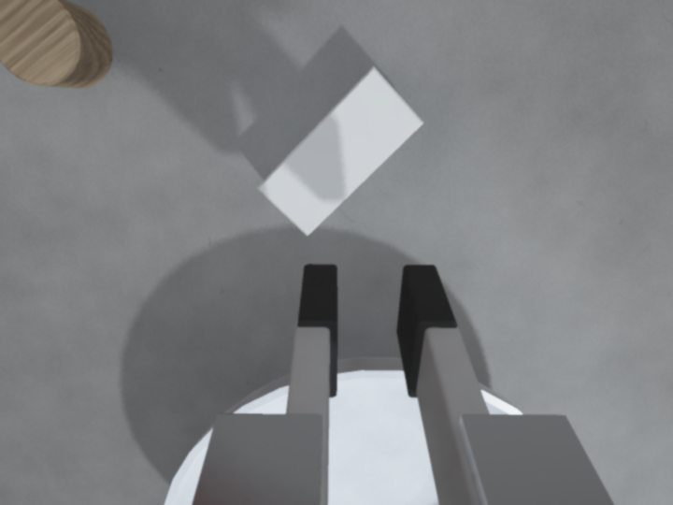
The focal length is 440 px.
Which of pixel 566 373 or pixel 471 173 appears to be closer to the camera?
pixel 471 173

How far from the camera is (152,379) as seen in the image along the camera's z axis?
201 millimetres

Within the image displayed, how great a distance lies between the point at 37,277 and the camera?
7.26 inches

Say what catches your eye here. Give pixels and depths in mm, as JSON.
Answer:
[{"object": "block", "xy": [340, 151], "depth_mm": 152}, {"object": "cylinder", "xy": [53, 43], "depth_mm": 135}]

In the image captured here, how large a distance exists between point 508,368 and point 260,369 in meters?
0.114

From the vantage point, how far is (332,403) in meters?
0.201

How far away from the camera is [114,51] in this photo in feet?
0.516

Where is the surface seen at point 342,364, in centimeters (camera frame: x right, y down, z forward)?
(0.2, 3.9, 15.4)

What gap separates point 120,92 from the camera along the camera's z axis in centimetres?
16.2

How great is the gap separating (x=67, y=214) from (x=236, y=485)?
15.5cm

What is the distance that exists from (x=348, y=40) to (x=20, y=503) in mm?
271

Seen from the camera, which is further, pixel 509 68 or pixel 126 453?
pixel 126 453

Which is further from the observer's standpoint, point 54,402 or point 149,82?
point 54,402

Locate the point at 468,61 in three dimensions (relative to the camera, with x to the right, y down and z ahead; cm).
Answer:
(4.8, -7.0, 15.9)

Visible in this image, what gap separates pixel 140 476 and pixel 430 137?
0.212 m

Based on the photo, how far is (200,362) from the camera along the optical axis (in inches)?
7.81

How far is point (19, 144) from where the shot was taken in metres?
0.167

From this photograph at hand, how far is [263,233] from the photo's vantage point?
0.179m
